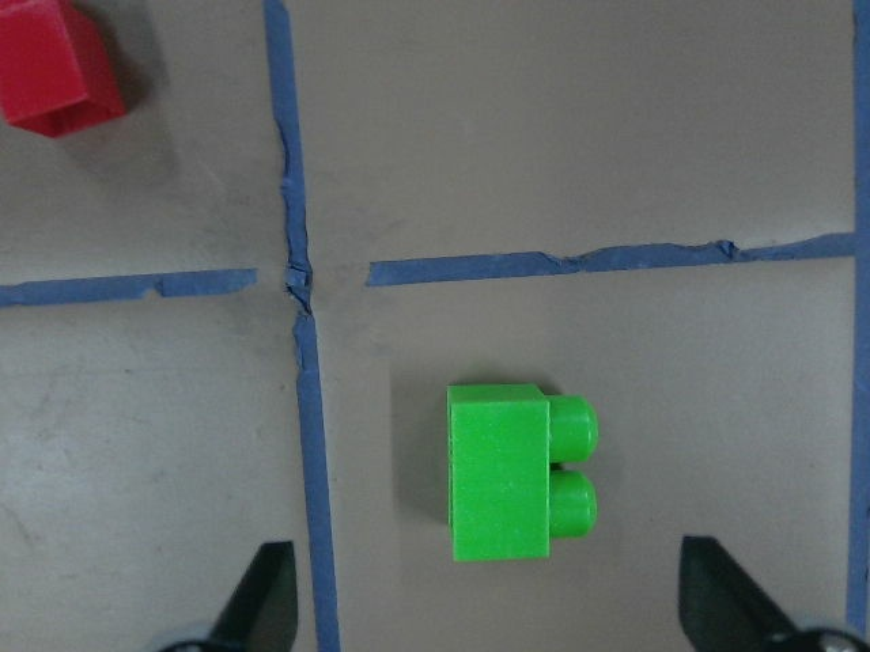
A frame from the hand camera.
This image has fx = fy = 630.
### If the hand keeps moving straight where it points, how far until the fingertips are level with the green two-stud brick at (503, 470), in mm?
80 mm.

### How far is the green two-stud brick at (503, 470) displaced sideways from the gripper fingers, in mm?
Right: 13 mm.

